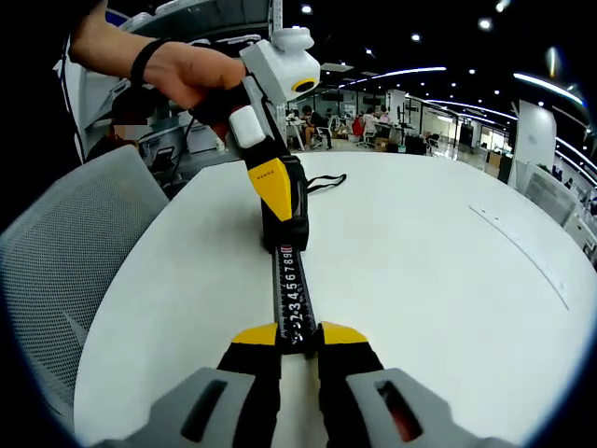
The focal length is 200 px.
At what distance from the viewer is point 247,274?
0.173 meters

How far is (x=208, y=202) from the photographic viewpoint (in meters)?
0.318

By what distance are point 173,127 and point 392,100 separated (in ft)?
18.248

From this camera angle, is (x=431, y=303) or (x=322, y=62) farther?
(x=322, y=62)

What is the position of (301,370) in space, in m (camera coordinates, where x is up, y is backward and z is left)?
(-0.086, -0.101, 0.000)

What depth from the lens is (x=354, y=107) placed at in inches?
192.57

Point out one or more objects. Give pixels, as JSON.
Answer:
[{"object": "white power strip", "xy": [520, 245]}, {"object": "black tape measure case", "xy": [291, 213]}, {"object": "grey mesh chair", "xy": [65, 253]}]

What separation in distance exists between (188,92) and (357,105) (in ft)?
20.364

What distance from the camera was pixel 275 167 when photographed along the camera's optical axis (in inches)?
5.61

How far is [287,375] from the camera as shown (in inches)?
3.85

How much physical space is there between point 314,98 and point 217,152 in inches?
205.92

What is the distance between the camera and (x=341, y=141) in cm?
475.4

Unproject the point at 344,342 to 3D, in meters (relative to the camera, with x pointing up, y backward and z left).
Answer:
(-0.053, -0.083, -0.020)

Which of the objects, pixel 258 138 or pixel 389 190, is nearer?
pixel 258 138

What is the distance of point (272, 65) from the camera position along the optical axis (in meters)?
0.122

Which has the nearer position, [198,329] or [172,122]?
[198,329]

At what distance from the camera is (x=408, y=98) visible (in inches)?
162.80

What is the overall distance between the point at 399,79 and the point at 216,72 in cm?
635.4
